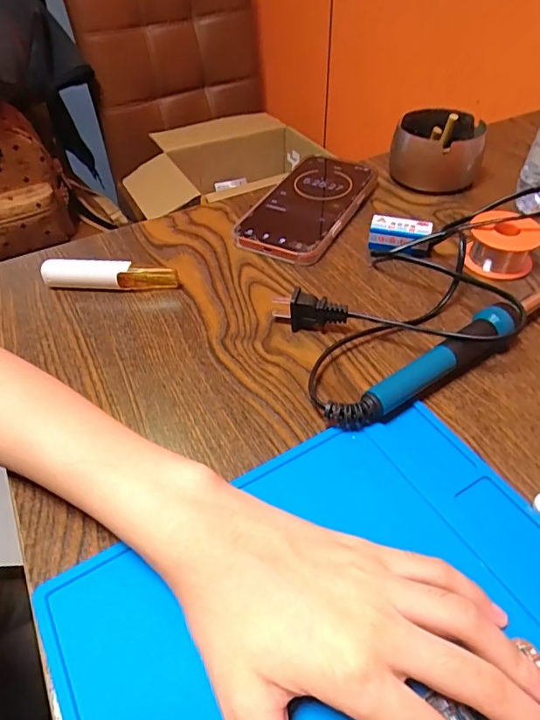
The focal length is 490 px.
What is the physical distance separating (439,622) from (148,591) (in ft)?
0.421

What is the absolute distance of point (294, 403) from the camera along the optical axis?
0.305 meters

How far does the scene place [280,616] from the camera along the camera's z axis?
0.614ft

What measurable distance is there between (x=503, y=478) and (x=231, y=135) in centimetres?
96.4

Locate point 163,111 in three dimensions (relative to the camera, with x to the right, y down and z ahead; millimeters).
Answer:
(-242, -568, 1117)

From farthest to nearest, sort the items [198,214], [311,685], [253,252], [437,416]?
[198,214]
[253,252]
[437,416]
[311,685]

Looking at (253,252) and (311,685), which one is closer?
(311,685)

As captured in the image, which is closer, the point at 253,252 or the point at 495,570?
the point at 495,570

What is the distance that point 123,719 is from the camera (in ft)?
0.649

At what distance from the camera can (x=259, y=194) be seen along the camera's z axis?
1.541 ft

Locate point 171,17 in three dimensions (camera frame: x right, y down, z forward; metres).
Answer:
(-0.208, -0.725, 1.037)

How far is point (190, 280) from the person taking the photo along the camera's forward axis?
0.396m

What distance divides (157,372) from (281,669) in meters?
0.198

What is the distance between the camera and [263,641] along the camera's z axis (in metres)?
0.182

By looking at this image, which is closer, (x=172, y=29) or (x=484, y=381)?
(x=484, y=381)

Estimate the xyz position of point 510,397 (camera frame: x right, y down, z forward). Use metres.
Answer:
(0.149, 0.023, 0.303)

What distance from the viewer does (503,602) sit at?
0.729 ft

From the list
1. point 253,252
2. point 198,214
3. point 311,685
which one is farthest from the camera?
point 198,214

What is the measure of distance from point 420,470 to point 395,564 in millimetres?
70

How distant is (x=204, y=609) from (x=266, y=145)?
3.464ft

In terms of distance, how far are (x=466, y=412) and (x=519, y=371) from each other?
0.176 feet

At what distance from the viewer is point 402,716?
0.166 metres

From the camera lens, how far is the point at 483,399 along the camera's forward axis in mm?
302
